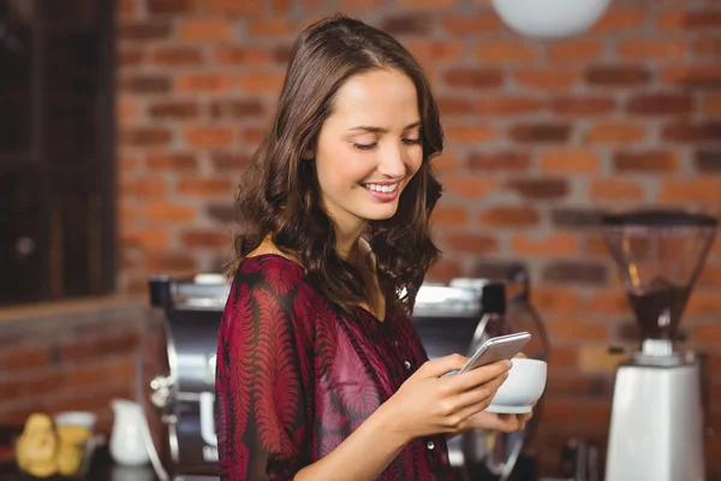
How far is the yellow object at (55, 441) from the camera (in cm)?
470.8
